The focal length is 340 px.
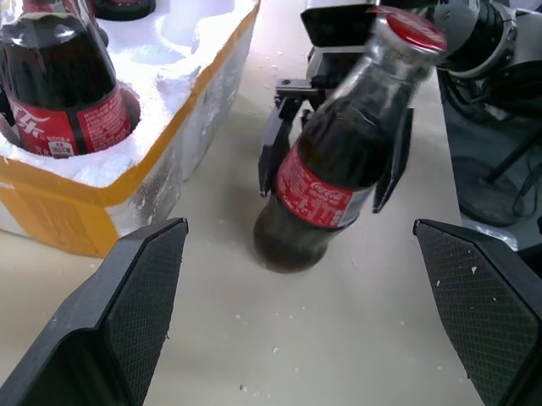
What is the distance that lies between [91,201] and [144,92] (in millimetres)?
70

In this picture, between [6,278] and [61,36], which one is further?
[6,278]

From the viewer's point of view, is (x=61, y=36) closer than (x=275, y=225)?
Yes

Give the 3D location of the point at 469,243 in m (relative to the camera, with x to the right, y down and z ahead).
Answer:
(0.046, 0.009, 0.077)

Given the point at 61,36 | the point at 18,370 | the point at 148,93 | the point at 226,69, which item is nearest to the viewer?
the point at 18,370

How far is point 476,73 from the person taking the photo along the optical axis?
0.30 metres

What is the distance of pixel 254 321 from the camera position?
21.2 cm

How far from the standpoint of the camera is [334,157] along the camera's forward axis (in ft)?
0.50

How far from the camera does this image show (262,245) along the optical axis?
0.737 ft

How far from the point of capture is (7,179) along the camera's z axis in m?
0.14

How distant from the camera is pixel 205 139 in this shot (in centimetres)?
25.9

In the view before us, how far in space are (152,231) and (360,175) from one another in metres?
0.10

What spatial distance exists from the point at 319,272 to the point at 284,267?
30 millimetres

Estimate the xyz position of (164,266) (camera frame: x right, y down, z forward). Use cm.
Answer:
(-2.7, 1.6, 8.4)

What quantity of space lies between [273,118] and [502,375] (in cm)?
17.8

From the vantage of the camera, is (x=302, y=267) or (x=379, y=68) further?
(x=302, y=267)

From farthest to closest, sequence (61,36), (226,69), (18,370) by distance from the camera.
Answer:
(226,69) → (61,36) → (18,370)

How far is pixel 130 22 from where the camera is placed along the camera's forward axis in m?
0.24

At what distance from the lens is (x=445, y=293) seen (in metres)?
0.09

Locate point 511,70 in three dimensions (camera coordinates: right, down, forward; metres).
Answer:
(0.214, -0.119, 0.293)

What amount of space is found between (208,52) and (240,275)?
0.15m

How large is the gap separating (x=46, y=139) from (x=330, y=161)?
0.412 feet

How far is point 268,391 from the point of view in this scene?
0.19 metres
